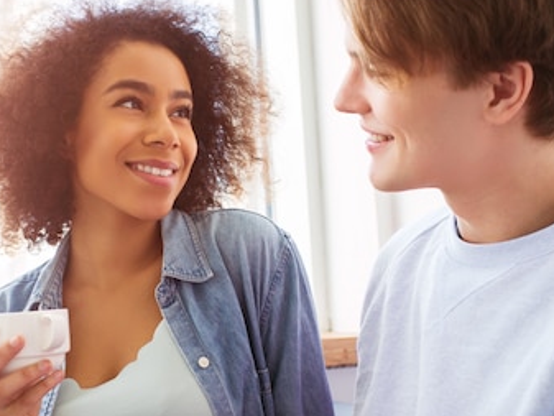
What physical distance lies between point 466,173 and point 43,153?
2.12 feet

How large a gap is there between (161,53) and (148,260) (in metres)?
0.30

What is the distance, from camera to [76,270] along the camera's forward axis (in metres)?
1.21

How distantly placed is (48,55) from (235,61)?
1.02 ft

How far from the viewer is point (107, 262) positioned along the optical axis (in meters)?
1.19

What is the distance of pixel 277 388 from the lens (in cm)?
111

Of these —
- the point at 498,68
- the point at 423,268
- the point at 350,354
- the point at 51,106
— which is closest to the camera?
the point at 498,68

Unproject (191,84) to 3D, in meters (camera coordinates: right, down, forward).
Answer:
(-0.13, -0.19, 1.31)

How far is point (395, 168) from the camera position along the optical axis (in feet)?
2.99

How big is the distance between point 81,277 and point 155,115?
26 centimetres

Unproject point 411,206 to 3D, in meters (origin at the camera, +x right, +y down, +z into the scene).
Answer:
(0.25, 0.00, 1.58)

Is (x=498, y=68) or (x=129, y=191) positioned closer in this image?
(x=498, y=68)

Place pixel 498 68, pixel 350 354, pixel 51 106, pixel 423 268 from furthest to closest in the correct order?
1. pixel 350 354
2. pixel 51 106
3. pixel 423 268
4. pixel 498 68

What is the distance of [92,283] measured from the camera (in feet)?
3.89

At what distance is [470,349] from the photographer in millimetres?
860

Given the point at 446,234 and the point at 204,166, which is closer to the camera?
the point at 446,234

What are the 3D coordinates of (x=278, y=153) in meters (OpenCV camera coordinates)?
(0.00, -0.12, 1.88)

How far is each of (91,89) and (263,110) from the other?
348mm

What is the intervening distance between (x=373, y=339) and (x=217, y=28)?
1.90 ft

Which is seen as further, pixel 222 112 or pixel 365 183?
pixel 365 183

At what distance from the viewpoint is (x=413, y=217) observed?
1.57 meters

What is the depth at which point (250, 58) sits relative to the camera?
143cm

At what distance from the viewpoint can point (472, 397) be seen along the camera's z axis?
84 centimetres
